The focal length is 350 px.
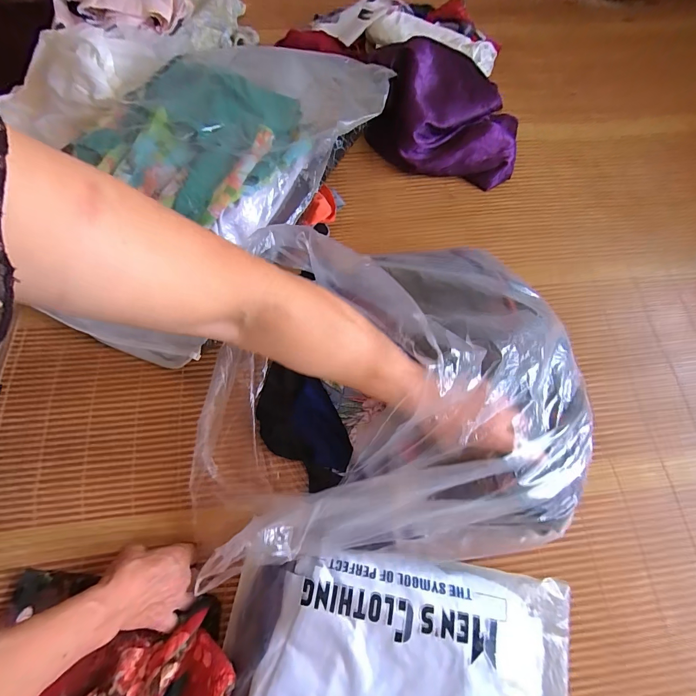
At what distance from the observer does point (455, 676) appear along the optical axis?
0.34m

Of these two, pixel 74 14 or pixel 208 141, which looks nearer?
pixel 208 141

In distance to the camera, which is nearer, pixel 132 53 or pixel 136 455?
pixel 136 455

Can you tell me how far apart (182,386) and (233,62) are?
51.0 centimetres

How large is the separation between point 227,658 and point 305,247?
43.5cm

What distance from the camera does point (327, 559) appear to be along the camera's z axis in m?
0.39

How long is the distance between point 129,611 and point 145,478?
5.65 inches

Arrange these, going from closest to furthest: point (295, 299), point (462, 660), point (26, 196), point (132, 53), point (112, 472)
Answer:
point (26, 196) < point (295, 299) < point (462, 660) < point (112, 472) < point (132, 53)

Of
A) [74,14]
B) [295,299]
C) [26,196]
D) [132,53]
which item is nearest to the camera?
[26,196]

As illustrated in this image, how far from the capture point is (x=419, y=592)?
1.219ft

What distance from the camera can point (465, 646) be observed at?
353 millimetres

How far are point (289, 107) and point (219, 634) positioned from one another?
72.8cm

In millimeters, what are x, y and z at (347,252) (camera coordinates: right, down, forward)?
(0, -94, 347)

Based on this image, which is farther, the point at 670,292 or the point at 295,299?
the point at 670,292

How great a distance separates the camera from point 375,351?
0.30m

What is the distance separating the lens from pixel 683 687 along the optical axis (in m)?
0.39

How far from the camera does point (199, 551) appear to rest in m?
0.44

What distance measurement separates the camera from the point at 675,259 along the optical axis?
59.0 cm

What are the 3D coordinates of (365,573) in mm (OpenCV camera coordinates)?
(18, 244, 381)

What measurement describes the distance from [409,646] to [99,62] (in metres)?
0.86

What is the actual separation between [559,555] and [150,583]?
468 mm

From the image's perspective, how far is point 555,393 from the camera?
0.39 meters

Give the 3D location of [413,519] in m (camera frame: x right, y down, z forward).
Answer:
(0.067, 0.175, 0.361)
